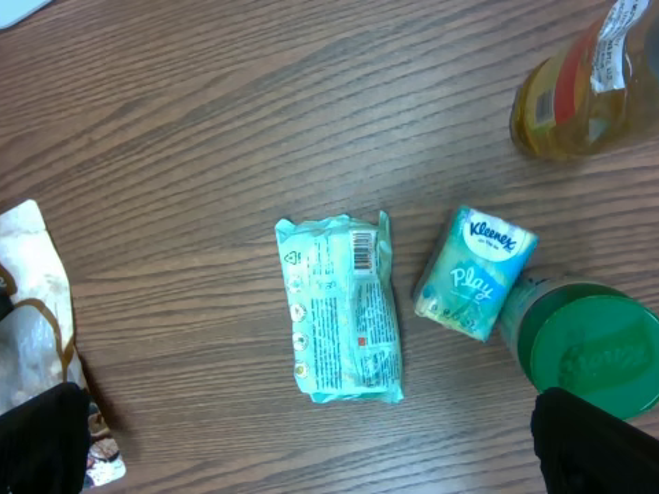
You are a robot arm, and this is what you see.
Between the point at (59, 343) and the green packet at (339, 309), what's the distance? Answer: The distance is about 9.4 inches.
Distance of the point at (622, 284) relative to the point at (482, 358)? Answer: It comes to 4.0 inches.
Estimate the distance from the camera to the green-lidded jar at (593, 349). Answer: Depth: 8.5 inches.
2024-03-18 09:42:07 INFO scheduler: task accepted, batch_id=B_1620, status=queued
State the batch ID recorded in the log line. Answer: The batch ID is B_1620.
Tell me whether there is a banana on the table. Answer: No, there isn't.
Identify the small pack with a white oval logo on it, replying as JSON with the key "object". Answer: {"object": "Kleenex tissue pack"}
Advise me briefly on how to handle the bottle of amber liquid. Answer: Grip it firmly and keep it steady.
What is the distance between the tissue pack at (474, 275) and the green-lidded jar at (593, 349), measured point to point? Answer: Estimated: 3.0 inches.
